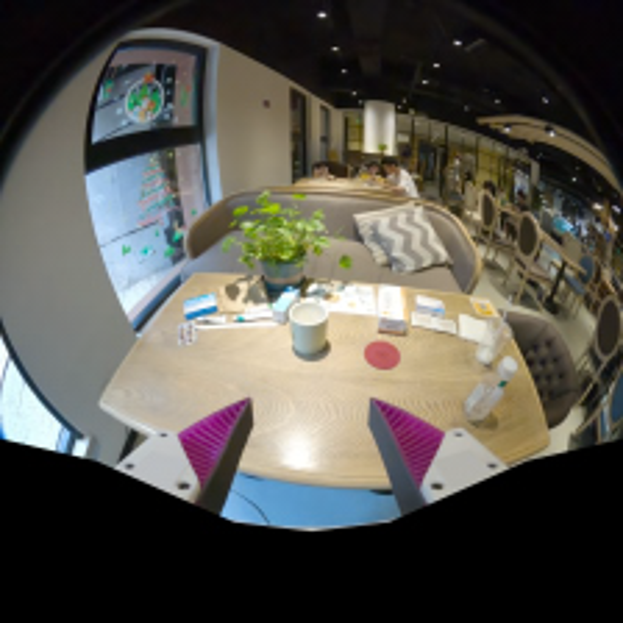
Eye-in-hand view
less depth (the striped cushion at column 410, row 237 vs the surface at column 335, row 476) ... The surface at column 335, row 476.
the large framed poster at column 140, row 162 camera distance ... 92cm.
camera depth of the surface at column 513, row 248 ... 214cm.
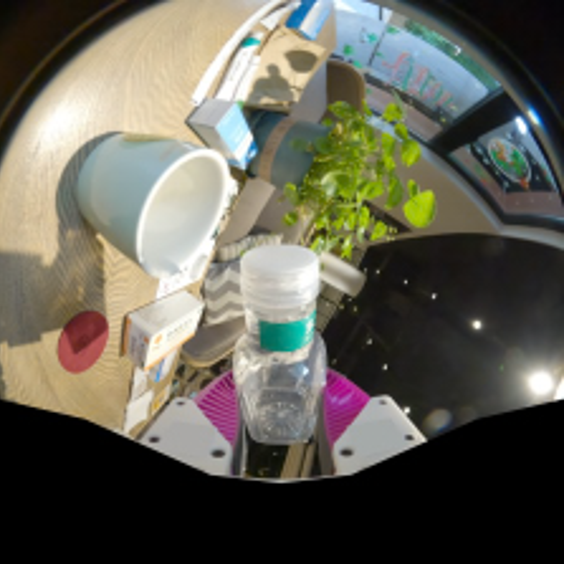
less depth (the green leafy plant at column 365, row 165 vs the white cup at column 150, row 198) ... The white cup.
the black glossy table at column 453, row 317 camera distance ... 234cm.
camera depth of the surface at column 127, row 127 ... 11cm.
